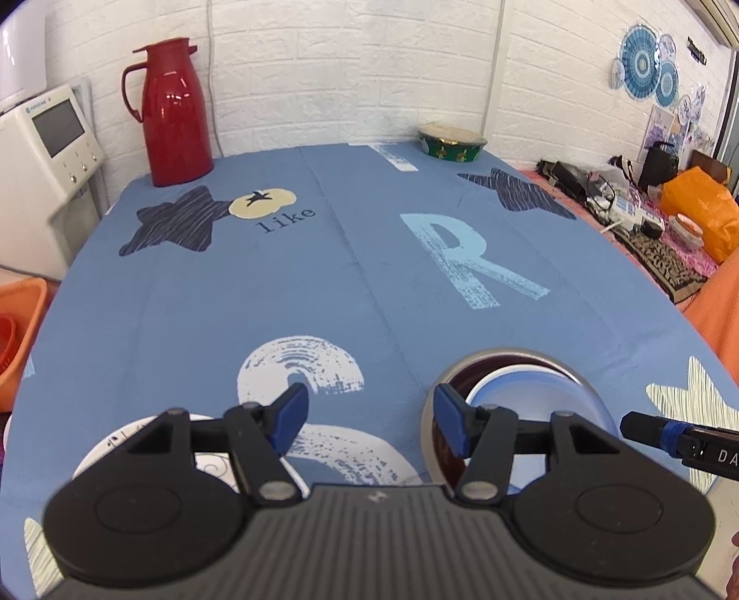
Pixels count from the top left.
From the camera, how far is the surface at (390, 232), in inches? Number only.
17.3
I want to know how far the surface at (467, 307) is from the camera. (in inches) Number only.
13.5
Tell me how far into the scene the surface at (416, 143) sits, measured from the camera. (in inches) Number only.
30.4
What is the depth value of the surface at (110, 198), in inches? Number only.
23.3
